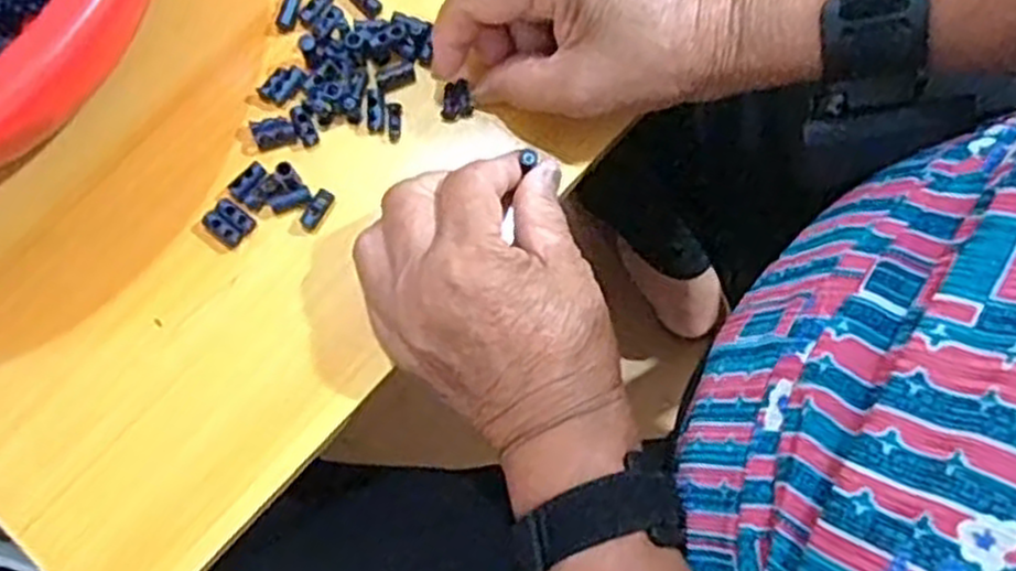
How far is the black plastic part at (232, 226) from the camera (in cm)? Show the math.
Edges: (210, 208), (245, 239)
Actual size ≈ 2.0 cm
Size in pixels = √((245 − 210)² + (239 − 208)²) = 47 px
Focal length ≈ 850 px
Distance = focal length × actual size ÷ size in pixels = 850 × 2.0 ÷ 47 = 36.2 cm
